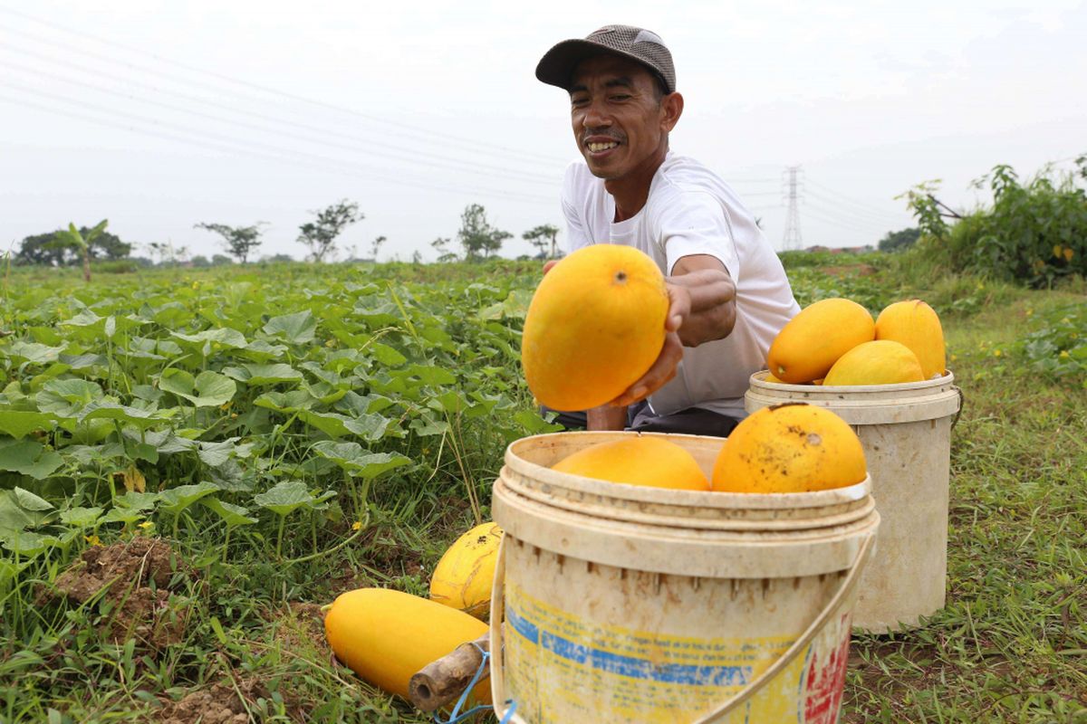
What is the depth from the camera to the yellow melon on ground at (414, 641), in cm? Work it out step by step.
Opposite edges: (324, 619), (487, 630)
Actual size across the view ~ 38.4 cm
Size in the image = sqrt((487 - 324)**2 + (630 - 619)**2) = 163 px
Focal length ~ 850 px
Depth = focal length * actual size / size in the image = 850 * 38.4 / 163 = 200.2 cm
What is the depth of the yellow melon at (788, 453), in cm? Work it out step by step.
Opposite edges: (712, 467), (866, 462)
Actual size across the view ~ 26.5 cm
Size in the image = sqrt((866 - 712)**2 + (467 - 462)**2) = 154 px
Depth = focal length * actual size / size in the image = 850 * 26.5 / 154 = 146.3 cm
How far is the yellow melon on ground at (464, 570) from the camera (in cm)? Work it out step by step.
Opposite edges: (489, 522), (473, 615)
Actual size across the view ~ 25.6 cm
Size in the image = sqrt((489 - 473)**2 + (615 - 522)**2) = 94 px
Depth = focal length * actual size / size in the image = 850 * 25.6 / 94 = 231.5 cm
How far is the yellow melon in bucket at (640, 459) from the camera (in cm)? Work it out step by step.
Opposite edges: (553, 467), (709, 483)
Actual size across the view ~ 28.4 cm
Size in the image = sqrt((709 - 553)**2 + (483 - 467)**2) = 157 px
Depth = focal length * actual size / size in the image = 850 * 28.4 / 157 = 153.8 cm
